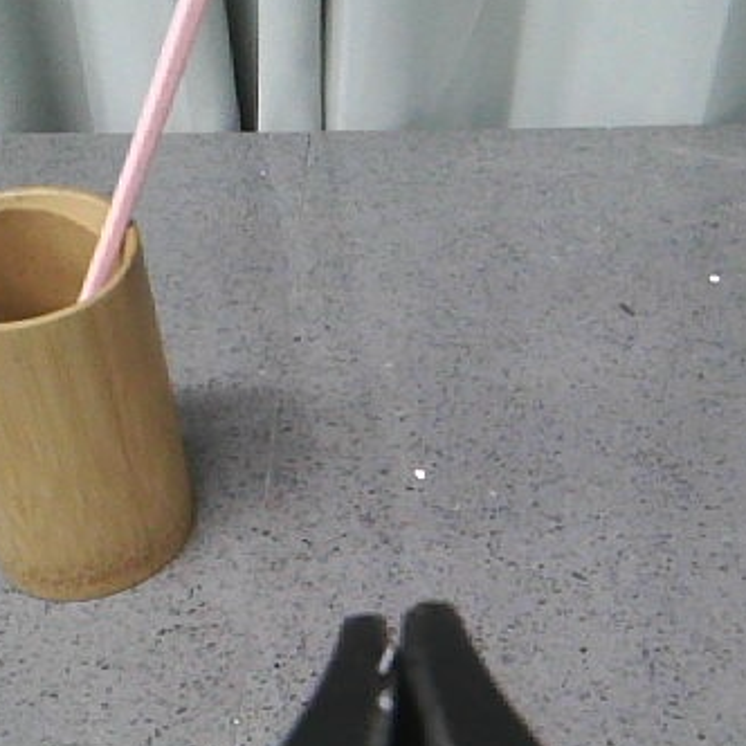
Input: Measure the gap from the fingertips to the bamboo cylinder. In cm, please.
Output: 25.2
